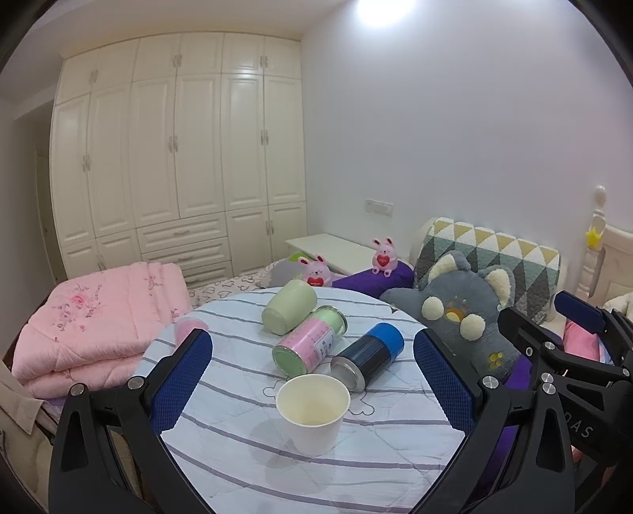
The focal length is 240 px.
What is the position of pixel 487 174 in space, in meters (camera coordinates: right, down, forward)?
(0.835, -0.403, 0.880)

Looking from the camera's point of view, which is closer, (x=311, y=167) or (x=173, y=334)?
(x=173, y=334)

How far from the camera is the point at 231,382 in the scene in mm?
331

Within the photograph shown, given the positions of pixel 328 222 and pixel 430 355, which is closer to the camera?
pixel 430 355

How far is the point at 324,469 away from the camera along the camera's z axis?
0.20 metres

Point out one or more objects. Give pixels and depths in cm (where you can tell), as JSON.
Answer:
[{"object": "striped round table", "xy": [245, 455], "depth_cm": 21.2}, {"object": "blue-black can", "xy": [368, 356], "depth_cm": 30.9}, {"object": "green cup", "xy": [289, 312], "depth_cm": 44.6}, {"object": "pink quilt", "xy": [91, 320]}, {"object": "pink-green can", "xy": [313, 344], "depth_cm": 34.6}, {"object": "white paper cup", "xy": [313, 413], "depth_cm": 25.4}]

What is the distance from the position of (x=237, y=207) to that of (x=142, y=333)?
1.49 metres

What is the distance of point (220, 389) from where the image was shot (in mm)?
316

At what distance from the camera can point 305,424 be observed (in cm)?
25.9

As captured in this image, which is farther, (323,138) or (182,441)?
(323,138)

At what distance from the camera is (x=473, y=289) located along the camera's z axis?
28.69 inches

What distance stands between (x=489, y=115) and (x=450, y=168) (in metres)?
0.37

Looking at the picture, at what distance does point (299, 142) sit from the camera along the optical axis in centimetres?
212.5

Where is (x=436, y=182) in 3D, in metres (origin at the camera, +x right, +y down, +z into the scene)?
(0.673, -0.418, 1.145)

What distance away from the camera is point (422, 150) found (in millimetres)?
1164

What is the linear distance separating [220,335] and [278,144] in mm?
1991

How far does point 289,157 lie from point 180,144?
991 millimetres

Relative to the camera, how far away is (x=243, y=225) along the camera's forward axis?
6.831 feet
